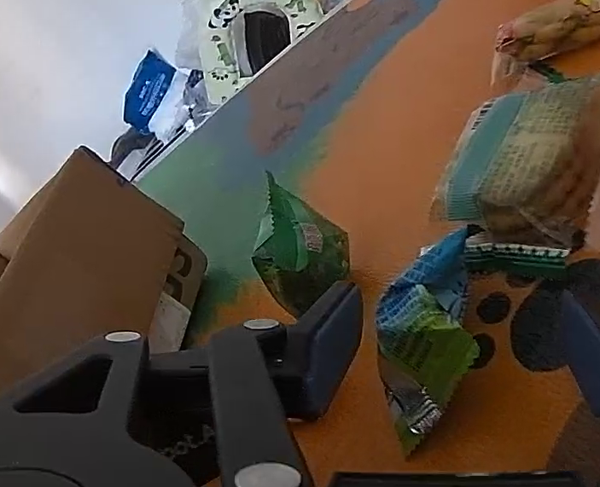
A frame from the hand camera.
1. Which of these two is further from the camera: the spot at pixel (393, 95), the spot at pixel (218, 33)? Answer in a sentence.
Comparing the spot at pixel (393, 95) with the spot at pixel (218, 33), the object at greater depth is the spot at pixel (218, 33).
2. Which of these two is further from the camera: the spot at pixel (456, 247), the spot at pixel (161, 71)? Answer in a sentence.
Comparing the spot at pixel (456, 247) with the spot at pixel (161, 71), the object at greater depth is the spot at pixel (161, 71).
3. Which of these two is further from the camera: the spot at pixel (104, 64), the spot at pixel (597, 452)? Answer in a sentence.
Comparing the spot at pixel (104, 64) with the spot at pixel (597, 452), the object at greater depth is the spot at pixel (104, 64).
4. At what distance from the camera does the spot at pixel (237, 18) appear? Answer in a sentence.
The camera's distance to the spot at pixel (237, 18) comes out to 1.60 m.
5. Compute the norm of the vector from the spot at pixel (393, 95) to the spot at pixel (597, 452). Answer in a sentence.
As the crow flies, the spot at pixel (393, 95) to the spot at pixel (597, 452) is 0.23 m.
